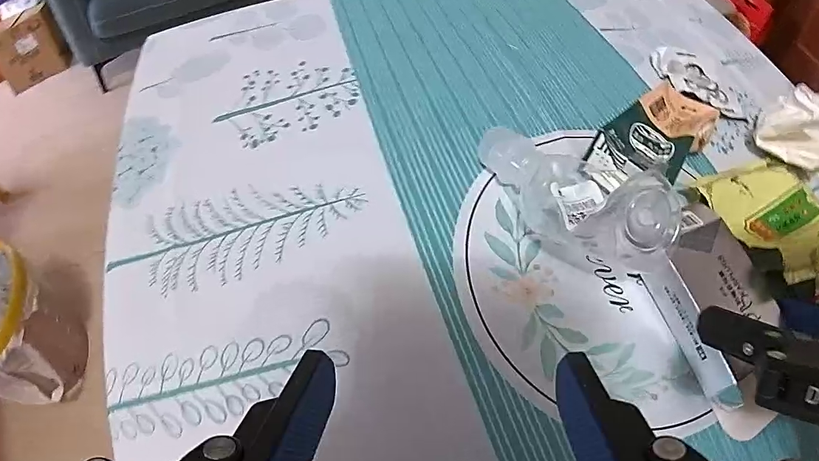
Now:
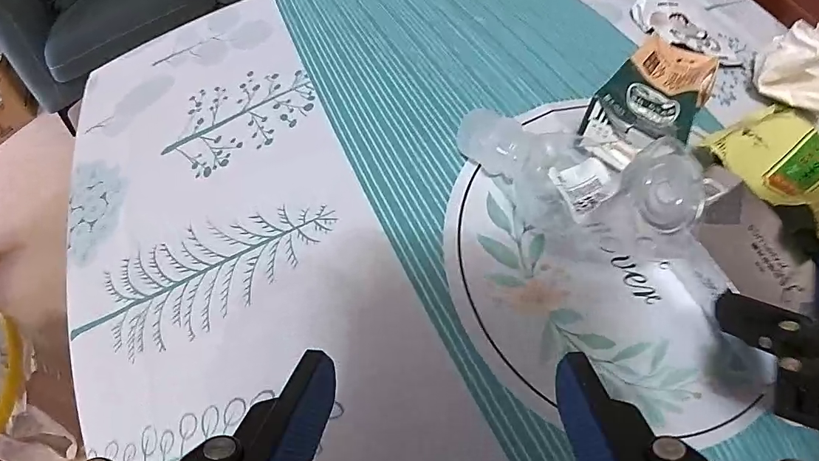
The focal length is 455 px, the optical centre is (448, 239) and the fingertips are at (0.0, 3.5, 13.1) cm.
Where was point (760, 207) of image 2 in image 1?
[734, 245]
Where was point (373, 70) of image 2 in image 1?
[413, 78]
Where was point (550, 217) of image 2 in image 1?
[548, 226]
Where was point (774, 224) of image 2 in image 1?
[745, 263]
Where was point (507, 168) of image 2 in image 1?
[518, 180]
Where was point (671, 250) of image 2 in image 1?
[646, 266]
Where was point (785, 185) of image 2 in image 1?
[764, 230]
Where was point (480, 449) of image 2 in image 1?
[459, 412]
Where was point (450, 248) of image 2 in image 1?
[459, 241]
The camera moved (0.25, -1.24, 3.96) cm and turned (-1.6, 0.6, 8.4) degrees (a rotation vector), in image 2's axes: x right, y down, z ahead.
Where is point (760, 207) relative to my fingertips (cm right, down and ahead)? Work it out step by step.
Match in image 1: (734, 245)
Lens distortion: too large to triangulate
Depth by eye ≈ 22.0 cm
Right of the camera ≈ 18.3 cm
Down from the camera ≈ -1.9 cm
From the fingertips = (right, down, depth) - fingertips = (18.3, -1.9, 22.0) - (0.0, 3.5, 13.1) = (18.3, -5.4, 8.9) cm
Between the fingers? no
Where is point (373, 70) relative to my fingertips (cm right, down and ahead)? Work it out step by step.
Match in image 1: (413, 78)
Lens distortion: too large to triangulate
Depth by eye ≈ 30.8 cm
Right of the camera ≈ -5.4 cm
Down from the camera ≈ -12.1 cm
From the fingertips = (right, down, depth) - fingertips = (-5.4, -12.1, 30.8) - (0.0, 3.5, 13.1) = (-5.4, -15.6, 17.7) cm
Between the fingers? no
